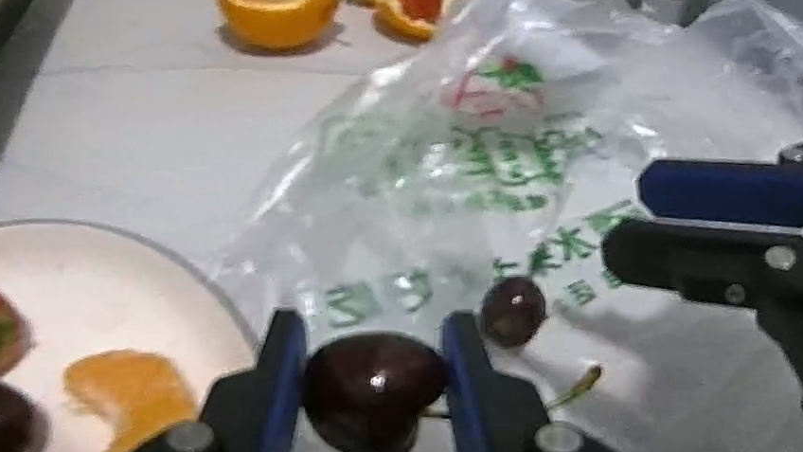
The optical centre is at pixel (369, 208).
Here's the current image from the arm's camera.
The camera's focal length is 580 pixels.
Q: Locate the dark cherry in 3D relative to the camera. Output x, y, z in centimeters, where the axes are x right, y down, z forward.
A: (0.1, 3.9, 10.3)
